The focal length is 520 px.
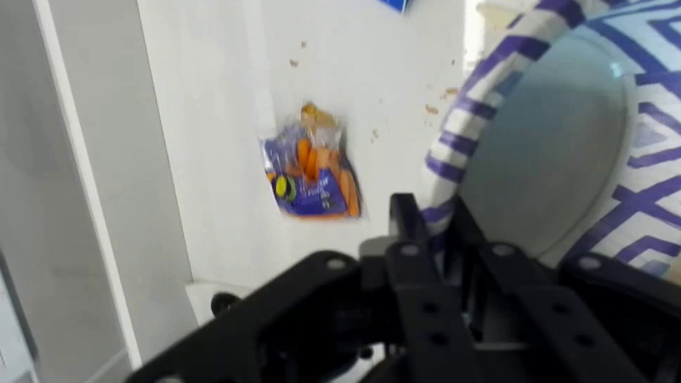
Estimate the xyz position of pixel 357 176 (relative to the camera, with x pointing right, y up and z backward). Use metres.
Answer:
(0.015, 0.014, -0.487)

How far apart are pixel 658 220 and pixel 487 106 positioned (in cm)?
11.7

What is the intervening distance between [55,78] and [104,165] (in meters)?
0.090

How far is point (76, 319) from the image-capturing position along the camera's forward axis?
19.56 inches

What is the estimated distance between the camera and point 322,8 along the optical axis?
43.9cm

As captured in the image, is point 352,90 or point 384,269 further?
point 352,90

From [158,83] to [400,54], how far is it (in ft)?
0.867

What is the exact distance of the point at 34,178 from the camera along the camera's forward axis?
441 millimetres

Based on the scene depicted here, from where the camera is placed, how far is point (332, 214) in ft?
1.584

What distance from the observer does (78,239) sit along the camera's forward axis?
48.7cm

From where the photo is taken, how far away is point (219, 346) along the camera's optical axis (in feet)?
0.305

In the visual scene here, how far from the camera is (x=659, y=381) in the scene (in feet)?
0.339

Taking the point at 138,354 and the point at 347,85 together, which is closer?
the point at 347,85

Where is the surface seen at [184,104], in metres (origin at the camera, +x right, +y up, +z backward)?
(-0.162, 0.091, -0.535)

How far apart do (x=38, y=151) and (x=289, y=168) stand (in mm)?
216

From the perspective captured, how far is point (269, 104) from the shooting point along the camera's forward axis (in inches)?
19.49

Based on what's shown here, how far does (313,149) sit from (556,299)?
37.9 cm

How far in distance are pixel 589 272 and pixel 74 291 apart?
0.490 m

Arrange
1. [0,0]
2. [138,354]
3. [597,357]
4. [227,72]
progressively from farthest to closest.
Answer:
[138,354] > [227,72] > [0,0] > [597,357]

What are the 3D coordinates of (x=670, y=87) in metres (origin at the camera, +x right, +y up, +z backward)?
(0.119, 0.038, -0.190)

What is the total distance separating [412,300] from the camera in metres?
0.100

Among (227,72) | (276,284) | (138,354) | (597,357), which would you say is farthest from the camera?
(138,354)

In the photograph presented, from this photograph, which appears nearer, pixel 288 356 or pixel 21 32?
pixel 288 356
